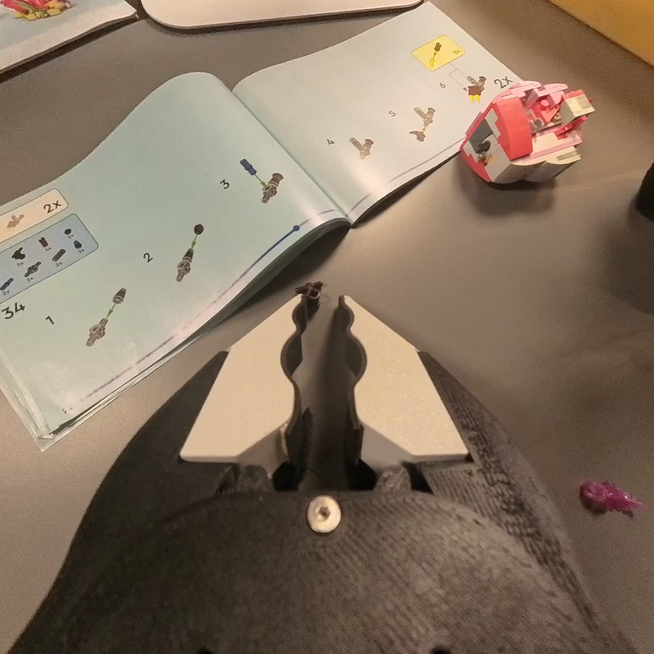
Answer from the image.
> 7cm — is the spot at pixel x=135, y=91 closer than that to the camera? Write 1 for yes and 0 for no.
0
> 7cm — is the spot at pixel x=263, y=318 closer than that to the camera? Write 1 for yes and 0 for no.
0
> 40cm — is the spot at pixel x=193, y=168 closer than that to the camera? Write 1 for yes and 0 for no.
1
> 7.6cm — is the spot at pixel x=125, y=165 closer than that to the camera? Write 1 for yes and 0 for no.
0
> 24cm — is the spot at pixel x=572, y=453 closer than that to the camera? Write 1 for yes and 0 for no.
1
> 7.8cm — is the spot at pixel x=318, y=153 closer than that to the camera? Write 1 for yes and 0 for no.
0
